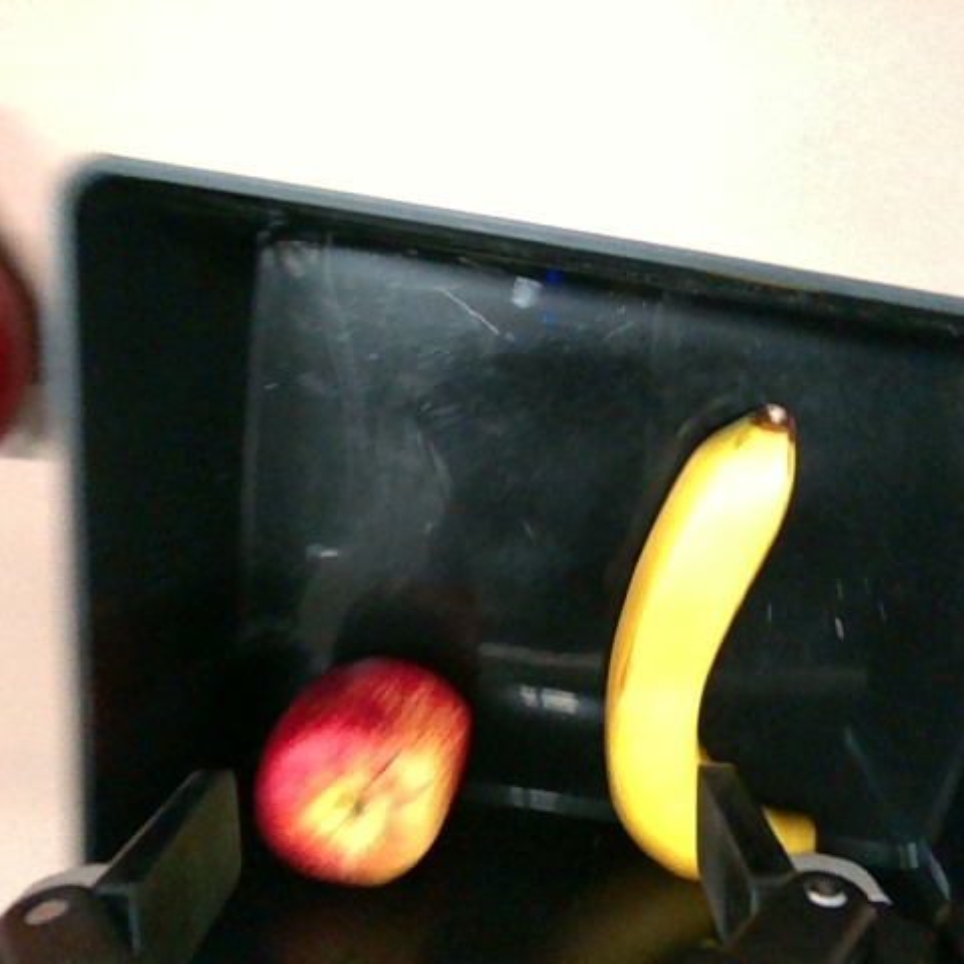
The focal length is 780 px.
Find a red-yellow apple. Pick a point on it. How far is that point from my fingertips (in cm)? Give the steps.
Where the fingertips would meet: at (471, 784), depth ≈ 16.4 cm
Red-yellow apple: at (364, 768), depth ≈ 25.9 cm
Forward = object depth - fingertip depth = 25.9 - 16.4 = 9.5 cm
Right of the fingertips ≈ -4.2 cm
Down from the fingertips ≈ 3.0 cm
Straight-line distance = sqrt(forward^2 + right^2 + down^2) = sqrt(9.5^2 + (-4.2)^2 + 3.0^2) = 10.8 cm
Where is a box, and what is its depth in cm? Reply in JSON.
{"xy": [155, 505], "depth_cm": 23.3}
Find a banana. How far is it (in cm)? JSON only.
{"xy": [695, 625], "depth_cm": 27.3}
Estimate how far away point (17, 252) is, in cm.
27.6
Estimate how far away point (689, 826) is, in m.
0.293
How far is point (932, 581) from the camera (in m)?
0.299
